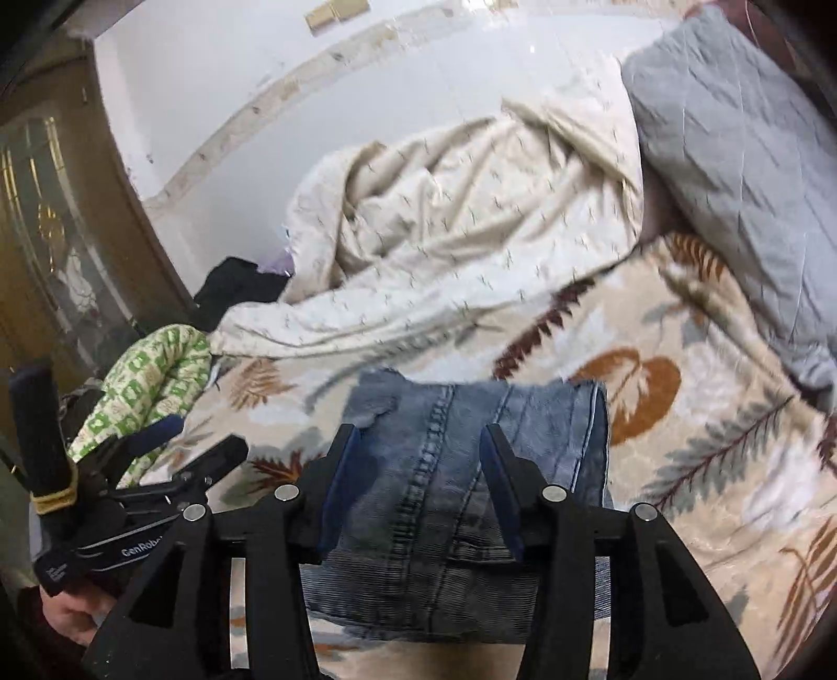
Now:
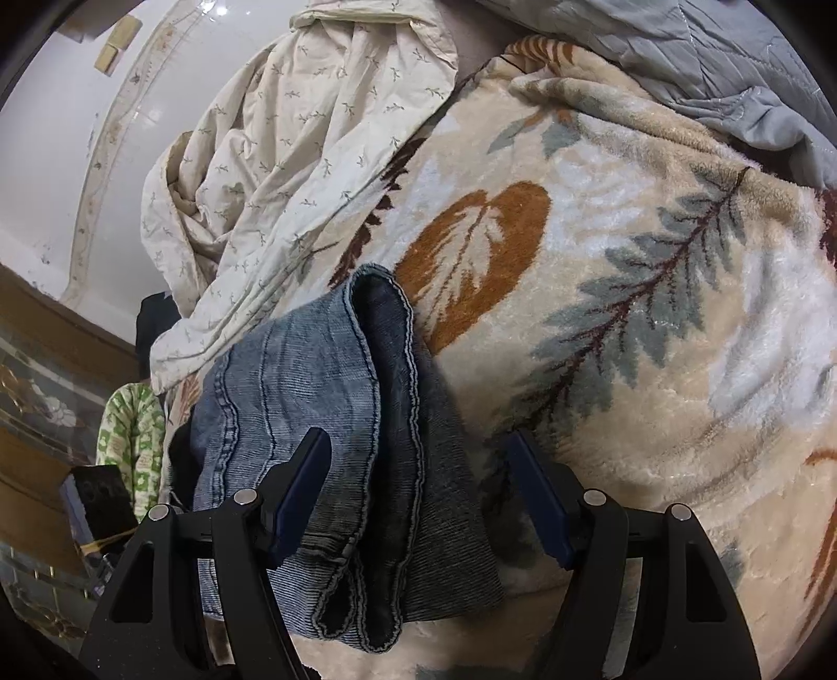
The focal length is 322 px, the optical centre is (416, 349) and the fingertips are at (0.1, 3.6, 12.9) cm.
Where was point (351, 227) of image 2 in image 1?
[516, 324]
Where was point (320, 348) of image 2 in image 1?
[555, 424]
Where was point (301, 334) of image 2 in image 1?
[536, 406]
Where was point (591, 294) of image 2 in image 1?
[693, 447]
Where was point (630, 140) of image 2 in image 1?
[736, 357]
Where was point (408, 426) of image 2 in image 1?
[599, 495]
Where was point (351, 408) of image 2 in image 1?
[555, 471]
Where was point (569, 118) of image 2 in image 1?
[703, 321]
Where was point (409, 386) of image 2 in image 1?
[603, 469]
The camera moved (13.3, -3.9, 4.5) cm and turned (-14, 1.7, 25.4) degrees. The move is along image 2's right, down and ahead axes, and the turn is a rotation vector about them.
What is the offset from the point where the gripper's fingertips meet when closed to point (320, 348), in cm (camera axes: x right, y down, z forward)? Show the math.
Match in image 1: (555, 424)
Lens distortion: too large to triangulate
Estimated depth ≈ 14.9 cm
Right of the camera ≈ -4.6 cm
Down from the camera ≈ 0.0 cm
Offset = (right, down, depth) − fingertips = (-4.6, 0.0, 14.9) − (0.1, 3.6, 12.9) = (-4.7, -3.6, 2.0) cm
Is that point where the fingertips would close? no
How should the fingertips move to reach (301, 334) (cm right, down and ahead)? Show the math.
Match in image 1: (536, 406)
Lens distortion: too large to triangulate
Estimated depth ≈ 15.6 cm
Right of the camera ≈ -5.9 cm
Down from the camera ≈ -0.8 cm
Offset = (right, down, depth) − fingertips = (-5.9, -0.8, 15.6) − (0.1, 3.6, 12.9) = (-6.0, -4.4, 2.7) cm
Is that point where the fingertips would close? no
